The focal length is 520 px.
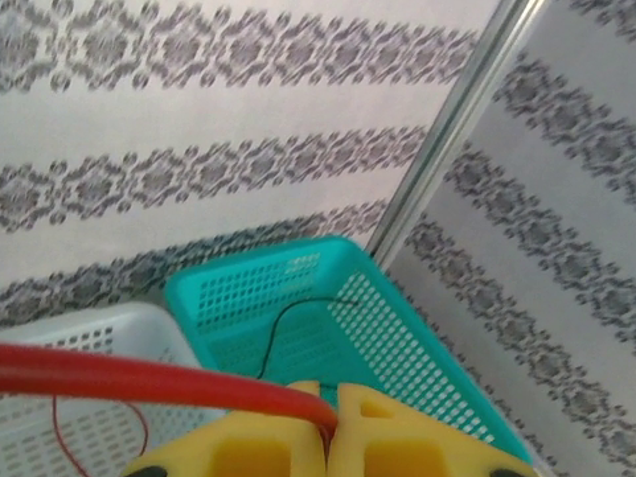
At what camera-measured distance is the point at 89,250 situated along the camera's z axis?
503mm

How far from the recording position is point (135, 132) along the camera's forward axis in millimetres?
438

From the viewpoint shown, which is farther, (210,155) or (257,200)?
(257,200)

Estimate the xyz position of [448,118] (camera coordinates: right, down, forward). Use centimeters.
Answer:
(17.5, -16.1, 68.8)

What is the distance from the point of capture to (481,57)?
62.9cm

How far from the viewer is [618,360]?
613 millimetres

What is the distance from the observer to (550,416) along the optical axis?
69.8 centimetres

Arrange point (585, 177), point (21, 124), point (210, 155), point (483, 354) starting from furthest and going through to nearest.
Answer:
1. point (483, 354)
2. point (585, 177)
3. point (210, 155)
4. point (21, 124)

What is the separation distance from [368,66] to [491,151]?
22.9 centimetres

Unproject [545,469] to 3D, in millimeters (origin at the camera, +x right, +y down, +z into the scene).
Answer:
(309, 314, 707)

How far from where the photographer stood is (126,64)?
0.389 meters

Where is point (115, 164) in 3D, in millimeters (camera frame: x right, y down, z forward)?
(-175, -64, 448)

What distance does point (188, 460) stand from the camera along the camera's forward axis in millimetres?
67

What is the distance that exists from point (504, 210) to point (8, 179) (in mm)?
563

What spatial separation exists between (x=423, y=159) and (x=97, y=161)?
45.1cm

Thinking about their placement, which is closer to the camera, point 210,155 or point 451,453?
point 451,453

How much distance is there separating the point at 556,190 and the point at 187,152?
43.4 cm

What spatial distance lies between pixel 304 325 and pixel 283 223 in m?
0.135

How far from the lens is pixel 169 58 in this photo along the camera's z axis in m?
0.406

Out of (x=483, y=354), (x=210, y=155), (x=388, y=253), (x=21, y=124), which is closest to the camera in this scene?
(x=21, y=124)

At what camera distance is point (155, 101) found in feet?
1.402

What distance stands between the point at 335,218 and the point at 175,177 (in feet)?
0.934

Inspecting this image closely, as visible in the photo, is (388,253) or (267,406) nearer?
(267,406)
